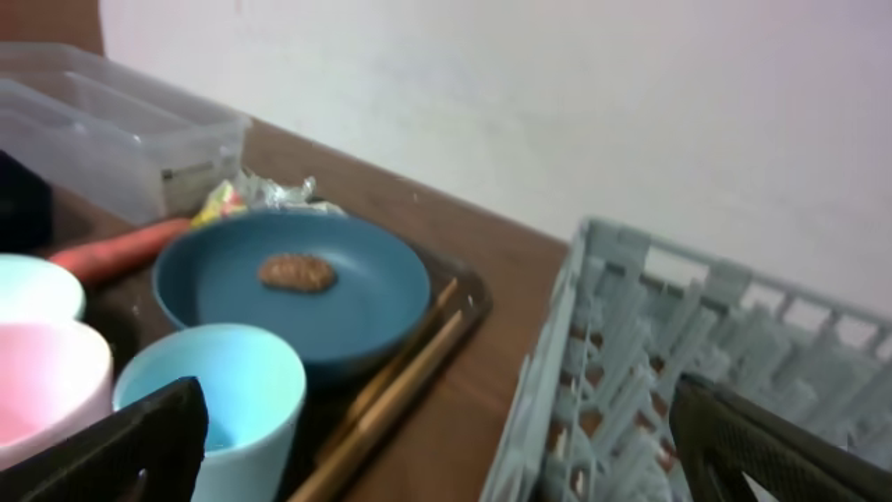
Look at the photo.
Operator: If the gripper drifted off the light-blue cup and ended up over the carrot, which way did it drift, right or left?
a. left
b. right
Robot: a
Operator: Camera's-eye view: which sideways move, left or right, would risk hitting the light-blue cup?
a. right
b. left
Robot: b
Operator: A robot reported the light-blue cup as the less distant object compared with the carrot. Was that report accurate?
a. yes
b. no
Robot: a
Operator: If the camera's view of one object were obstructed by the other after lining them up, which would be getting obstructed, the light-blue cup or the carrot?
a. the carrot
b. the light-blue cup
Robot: a
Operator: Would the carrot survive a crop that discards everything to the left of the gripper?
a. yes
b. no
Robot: b
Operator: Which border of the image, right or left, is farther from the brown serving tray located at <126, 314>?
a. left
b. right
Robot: b
